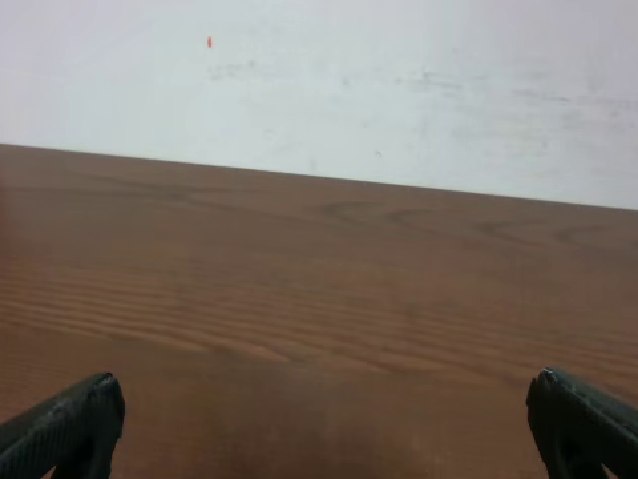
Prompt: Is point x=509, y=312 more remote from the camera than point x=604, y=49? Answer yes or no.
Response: No

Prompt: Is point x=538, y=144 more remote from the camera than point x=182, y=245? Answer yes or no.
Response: Yes

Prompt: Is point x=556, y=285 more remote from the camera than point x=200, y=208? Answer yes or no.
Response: No

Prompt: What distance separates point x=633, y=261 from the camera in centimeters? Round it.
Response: 48 cm

